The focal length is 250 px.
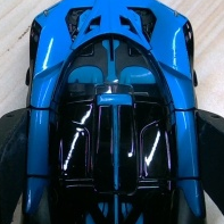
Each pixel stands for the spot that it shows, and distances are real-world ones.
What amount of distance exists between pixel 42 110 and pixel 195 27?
9.3cm

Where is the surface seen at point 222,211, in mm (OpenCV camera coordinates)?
(34, 30, 79)

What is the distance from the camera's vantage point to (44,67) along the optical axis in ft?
0.278

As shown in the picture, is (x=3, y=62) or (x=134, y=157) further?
(x=3, y=62)

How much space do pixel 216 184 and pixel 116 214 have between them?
0.033 meters

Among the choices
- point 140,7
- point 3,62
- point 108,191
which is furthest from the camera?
point 3,62

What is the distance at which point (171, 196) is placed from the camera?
0.253ft

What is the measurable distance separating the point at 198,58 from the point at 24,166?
9.7cm

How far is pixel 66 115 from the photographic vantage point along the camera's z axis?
80mm

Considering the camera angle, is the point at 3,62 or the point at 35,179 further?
the point at 3,62

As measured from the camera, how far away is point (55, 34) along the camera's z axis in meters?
0.089

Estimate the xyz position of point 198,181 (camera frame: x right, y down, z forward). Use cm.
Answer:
(2.7, 2.2, 8.0)

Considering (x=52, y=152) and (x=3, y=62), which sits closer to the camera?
(x=52, y=152)

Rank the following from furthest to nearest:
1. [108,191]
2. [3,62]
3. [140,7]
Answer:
[3,62], [140,7], [108,191]

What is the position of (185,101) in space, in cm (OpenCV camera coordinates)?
(2.4, -0.3, 8.6)

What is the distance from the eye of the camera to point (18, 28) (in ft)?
0.426

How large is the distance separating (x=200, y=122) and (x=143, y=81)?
0.023 meters

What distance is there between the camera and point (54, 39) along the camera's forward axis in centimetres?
8.8

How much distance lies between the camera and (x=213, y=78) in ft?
0.407

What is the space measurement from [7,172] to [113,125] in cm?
3.4

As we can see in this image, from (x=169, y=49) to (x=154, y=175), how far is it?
1.74 inches

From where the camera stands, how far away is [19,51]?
12.7 cm

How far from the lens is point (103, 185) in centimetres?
7.3
